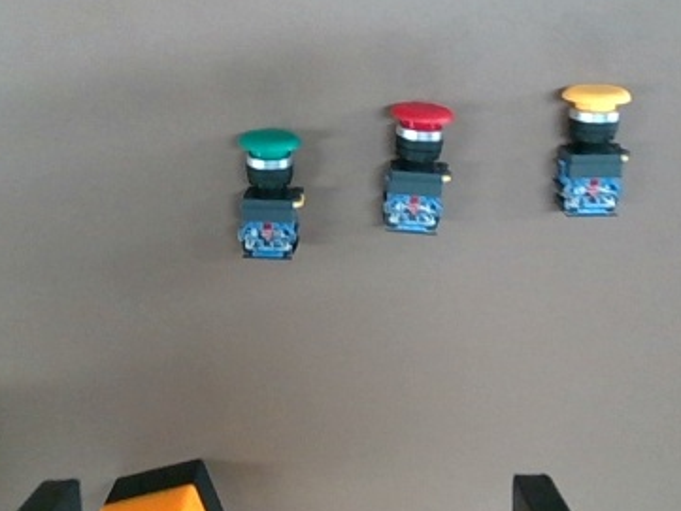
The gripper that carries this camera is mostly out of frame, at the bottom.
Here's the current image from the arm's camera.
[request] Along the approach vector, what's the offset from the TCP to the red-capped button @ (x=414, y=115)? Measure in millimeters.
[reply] 284 mm
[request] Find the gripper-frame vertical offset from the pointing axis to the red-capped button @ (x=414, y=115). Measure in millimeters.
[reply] 92 mm up
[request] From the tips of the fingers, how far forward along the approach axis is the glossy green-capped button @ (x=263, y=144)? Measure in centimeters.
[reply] 28.9 cm
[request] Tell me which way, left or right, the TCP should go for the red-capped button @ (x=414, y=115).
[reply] right
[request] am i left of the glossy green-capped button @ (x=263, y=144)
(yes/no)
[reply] no
